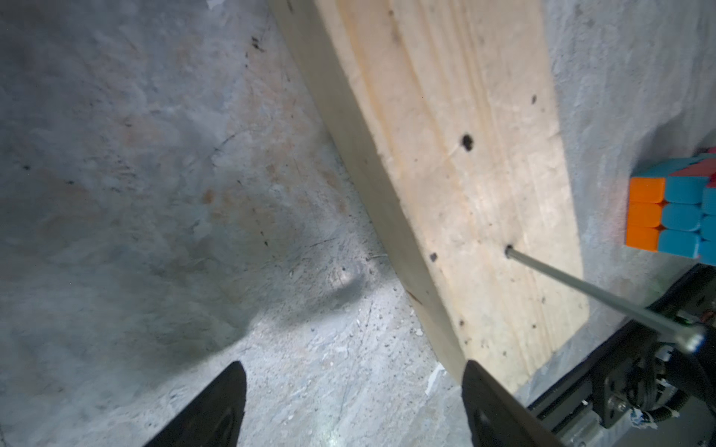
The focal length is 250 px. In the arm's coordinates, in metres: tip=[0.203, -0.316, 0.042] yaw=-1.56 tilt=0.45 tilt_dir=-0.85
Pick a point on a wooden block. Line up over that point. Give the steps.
Wooden block: at (431, 87)
Going straight down, the gripper lands at: (329, 323)
Offset right in the picture ~ 0.023 m
Offset up in the picture ~ 0.093 m
Picture right, in the arm's axes = (cos(yaw), sin(yaw)) = (cos(-1.56), sin(-1.56)) = (0.011, -1.000)
Picture up, in the arm's axes = (-sin(yaw), cos(yaw)) = (1.000, 0.011)
Move = offset right * picture right + offset up * picture up = 0.023 * (0.011, -1.000) + 0.093 * (1.000, 0.011) = (0.093, -0.022) m
Goal = tip + move = (0.203, -0.316) + (0.093, -0.022) = (0.296, -0.338) m
Distance to move = sqrt(0.093**2 + (-0.022)**2) = 0.096 m
Lined up before the move (within 0.02 m)? 0.096 >= 0.02, so no
